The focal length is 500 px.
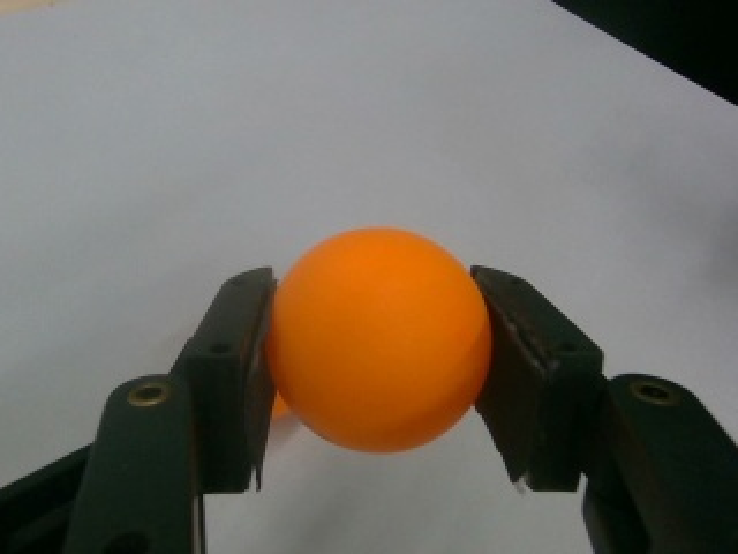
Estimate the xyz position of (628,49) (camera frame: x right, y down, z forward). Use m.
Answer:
(0.227, -0.200, 0.461)

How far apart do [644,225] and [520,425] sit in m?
0.288

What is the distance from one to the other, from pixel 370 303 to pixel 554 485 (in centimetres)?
3.5

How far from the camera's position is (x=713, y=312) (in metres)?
0.285

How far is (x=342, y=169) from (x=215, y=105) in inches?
3.21

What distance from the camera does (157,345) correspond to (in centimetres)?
18.8

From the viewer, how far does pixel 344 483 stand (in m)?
0.179

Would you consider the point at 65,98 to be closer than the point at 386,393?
No

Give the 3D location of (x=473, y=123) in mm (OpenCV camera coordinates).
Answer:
(67, -99, 331)

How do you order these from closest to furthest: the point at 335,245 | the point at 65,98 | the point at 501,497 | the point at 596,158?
the point at 335,245
the point at 501,497
the point at 65,98
the point at 596,158

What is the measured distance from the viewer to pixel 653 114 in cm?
40.1

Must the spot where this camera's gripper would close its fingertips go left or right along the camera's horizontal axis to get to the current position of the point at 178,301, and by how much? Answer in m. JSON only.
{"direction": "left", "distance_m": 0.078}

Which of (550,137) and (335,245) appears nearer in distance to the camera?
(335,245)

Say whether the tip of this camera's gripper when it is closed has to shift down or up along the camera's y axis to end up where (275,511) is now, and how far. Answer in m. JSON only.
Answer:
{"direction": "down", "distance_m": 0.072}

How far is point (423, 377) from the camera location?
71 mm

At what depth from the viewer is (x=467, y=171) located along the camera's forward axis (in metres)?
0.301

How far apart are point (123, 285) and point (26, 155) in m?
0.087

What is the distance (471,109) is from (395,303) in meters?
0.299

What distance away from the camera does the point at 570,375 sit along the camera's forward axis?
0.215 ft

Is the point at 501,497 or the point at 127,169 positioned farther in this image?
the point at 127,169

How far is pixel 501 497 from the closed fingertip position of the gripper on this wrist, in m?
0.120

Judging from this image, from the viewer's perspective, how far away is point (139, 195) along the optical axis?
0.226m

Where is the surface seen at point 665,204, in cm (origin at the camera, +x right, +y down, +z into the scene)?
(18.6, -4.6, 33.3)

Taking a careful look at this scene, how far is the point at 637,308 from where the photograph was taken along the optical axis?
272 millimetres

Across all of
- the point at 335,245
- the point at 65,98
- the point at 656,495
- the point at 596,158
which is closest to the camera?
the point at 656,495

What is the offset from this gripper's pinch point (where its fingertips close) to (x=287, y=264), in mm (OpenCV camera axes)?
(-37, -13, 113)

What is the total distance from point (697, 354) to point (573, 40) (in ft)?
0.995
